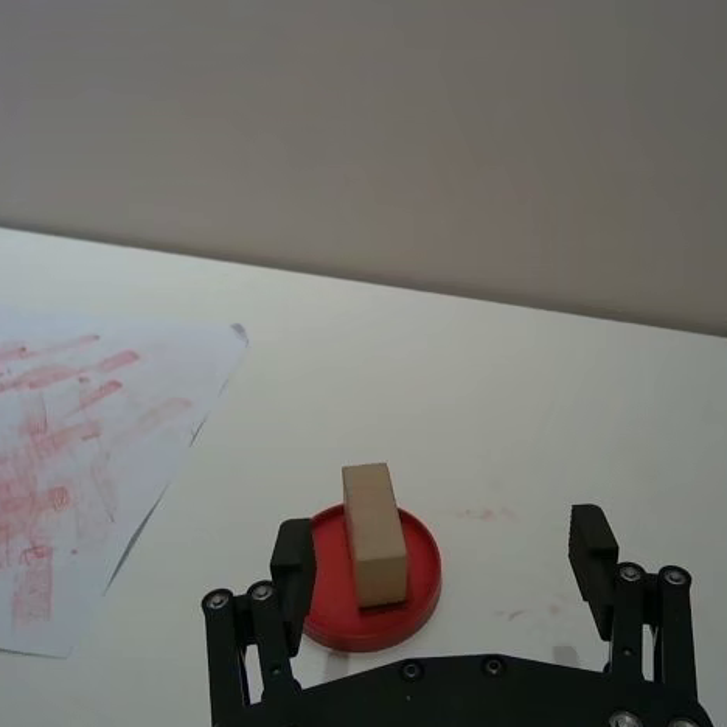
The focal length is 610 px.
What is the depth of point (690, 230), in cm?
37.3
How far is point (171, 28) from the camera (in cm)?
34.0
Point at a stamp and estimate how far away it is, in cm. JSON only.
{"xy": [373, 536], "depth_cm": 22.6}
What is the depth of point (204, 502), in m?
0.278
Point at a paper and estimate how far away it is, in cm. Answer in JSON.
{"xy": [24, 468], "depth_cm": 28.2}
